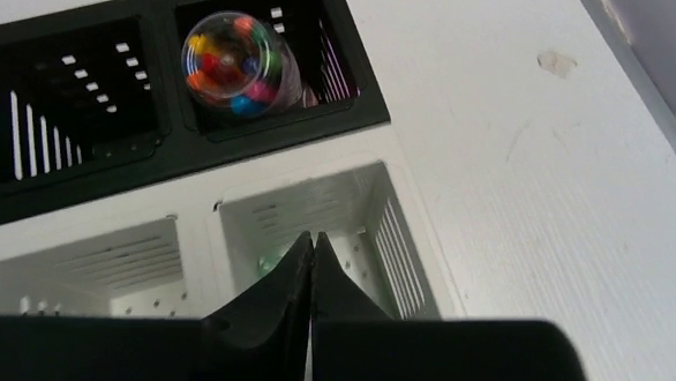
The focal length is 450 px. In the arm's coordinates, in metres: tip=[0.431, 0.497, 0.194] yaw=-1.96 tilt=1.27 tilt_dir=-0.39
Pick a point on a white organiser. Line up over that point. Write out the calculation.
White organiser: at (407, 243)
Going straight down, the gripper lands at: (321, 310)
Gap right in the picture ≈ 0.039 m
Gap up in the picture ≈ 0.014 m
Picture right, in the arm's axes = (cos(yaw), sin(yaw)) = (cos(-1.96), sin(-1.96)) = (-0.379, -0.925)
Picture up, in the arm's axes = (-sin(yaw), cos(yaw)) = (0.925, -0.379)
Move = gap right × picture right + gap up × picture up = 0.039 × (-0.379, -0.925) + 0.014 × (0.925, -0.379) = (-0.002, -0.041) m
New position = tip + move = (0.431, 0.497) + (-0.002, -0.041) = (0.429, 0.456) m
Distance to move = √((-0.002)² + (-0.041)²) = 0.041 m
Lined up before the move (within 0.02 m)? 0.041 ≥ 0.02, so no
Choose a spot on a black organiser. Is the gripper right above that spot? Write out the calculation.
Black organiser: at (366, 116)
Going straight down, the gripper lands at: (321, 310)
Gap right in the picture ≈ 0.021 m
Gap up in the picture ≈ 0.070 m
Picture right, in the arm's axes = (cos(yaw), sin(yaw)) = (cos(-1.96), sin(-1.96)) = (-0.379, -0.925)
Picture up, in the arm's axes = (-sin(yaw), cos(yaw)) = (0.925, -0.379)
Move = gap right × picture right + gap up × picture up = 0.021 × (-0.379, -0.925) + 0.070 × (0.925, -0.379) = (0.057, -0.046) m
New position = tip + move = (0.431, 0.497) + (0.057, -0.046) = (0.488, 0.451) m
Distance to move = √(0.057² + (-0.046)²) = 0.073 m
Lined up (within 0.02 m)? 0.073 ≥ 0.02, so no
